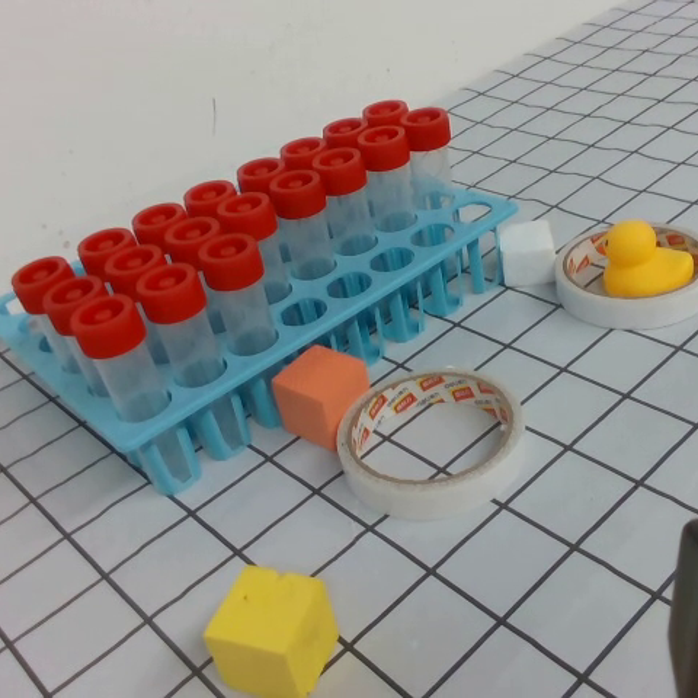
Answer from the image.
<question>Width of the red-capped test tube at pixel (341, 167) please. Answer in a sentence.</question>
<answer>That'd be about 2.3 cm.</answer>
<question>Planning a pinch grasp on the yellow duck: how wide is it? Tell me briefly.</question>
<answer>4.7 cm or so.</answer>
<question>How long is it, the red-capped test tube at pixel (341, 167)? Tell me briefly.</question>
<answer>close to 6.0 cm</answer>
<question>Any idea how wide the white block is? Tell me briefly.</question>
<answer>About 3.1 cm, judging by the image.</answer>
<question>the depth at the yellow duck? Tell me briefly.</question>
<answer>50.2 cm, roughly.</answer>
